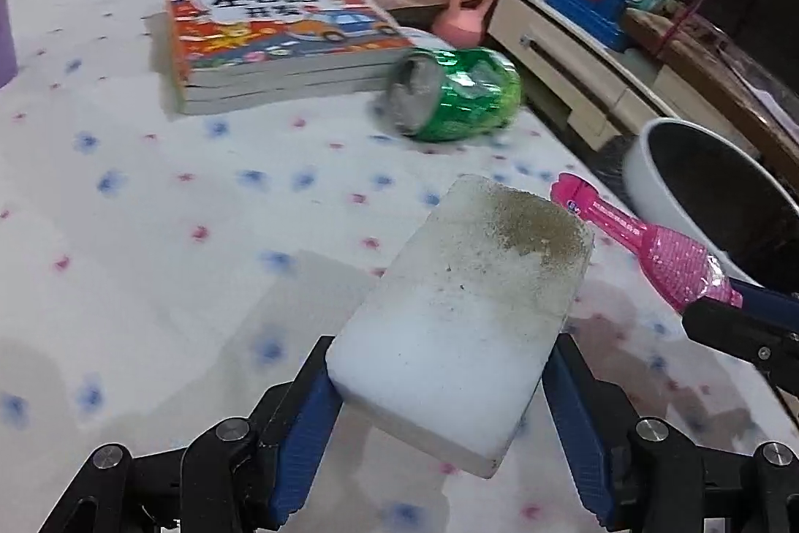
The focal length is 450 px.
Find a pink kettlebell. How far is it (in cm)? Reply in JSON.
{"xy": [460, 24], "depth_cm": 139.8}
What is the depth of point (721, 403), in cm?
19.9
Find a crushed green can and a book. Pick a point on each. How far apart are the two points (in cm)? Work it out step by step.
Crushed green can: pixel (440, 93), depth ≈ 24.9 cm
Book: pixel (270, 31), depth ≈ 26.4 cm
Offset in the image plane ≈ 12.5 cm
Depth offset = 26.4 - 24.9 = 1.5 cm
Distance = sqrt(offset in the image plane^2 + depth offset^2) = sqrt(12.5^2 + 1.5^2) = 12.6 cm
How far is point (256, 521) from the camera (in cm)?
6.2
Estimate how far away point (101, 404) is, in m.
0.121
